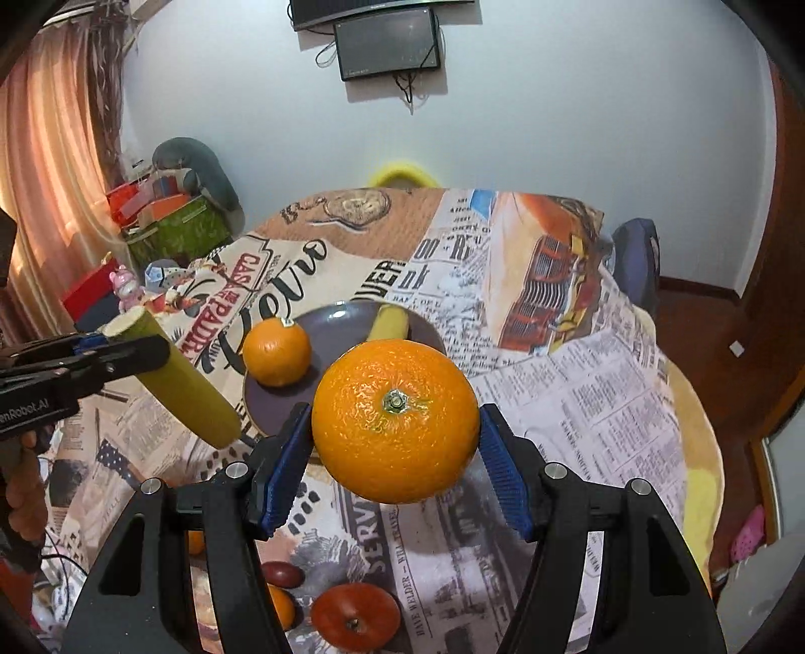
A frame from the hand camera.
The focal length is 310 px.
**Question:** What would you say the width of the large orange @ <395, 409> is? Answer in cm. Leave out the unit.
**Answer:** 5.8

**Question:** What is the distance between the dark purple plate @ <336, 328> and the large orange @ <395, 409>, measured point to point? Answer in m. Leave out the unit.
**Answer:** 0.254

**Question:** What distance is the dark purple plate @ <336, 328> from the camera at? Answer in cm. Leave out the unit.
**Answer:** 34.0

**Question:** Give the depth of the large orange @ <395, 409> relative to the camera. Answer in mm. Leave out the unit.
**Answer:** 96

